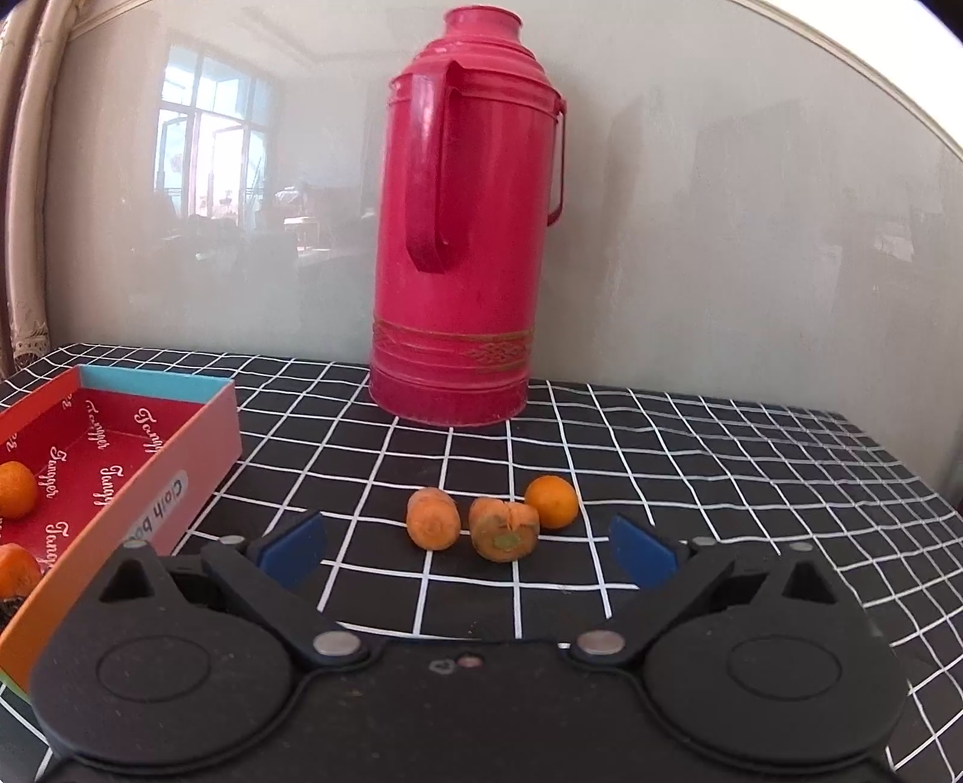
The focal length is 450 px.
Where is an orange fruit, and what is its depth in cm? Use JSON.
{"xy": [553, 496], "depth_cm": 24.9}
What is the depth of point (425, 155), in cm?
25.6
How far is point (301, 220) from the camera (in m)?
0.44
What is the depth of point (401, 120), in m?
0.28
